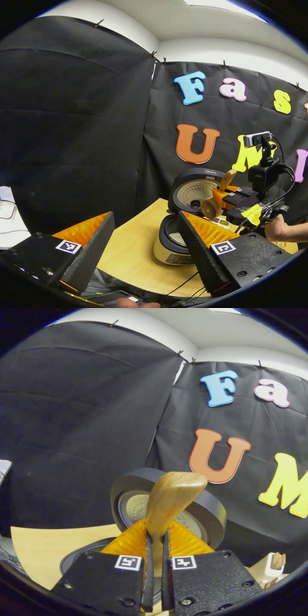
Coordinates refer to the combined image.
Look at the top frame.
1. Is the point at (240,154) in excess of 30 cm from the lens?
yes
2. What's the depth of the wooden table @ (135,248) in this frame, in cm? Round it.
around 40 cm
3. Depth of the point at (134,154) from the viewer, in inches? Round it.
around 40 in
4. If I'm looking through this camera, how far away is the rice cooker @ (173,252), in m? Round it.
around 0.30 m
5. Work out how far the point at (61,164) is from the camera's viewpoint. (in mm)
around 571 mm
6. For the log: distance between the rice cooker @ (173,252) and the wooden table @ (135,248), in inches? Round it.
around 7 in
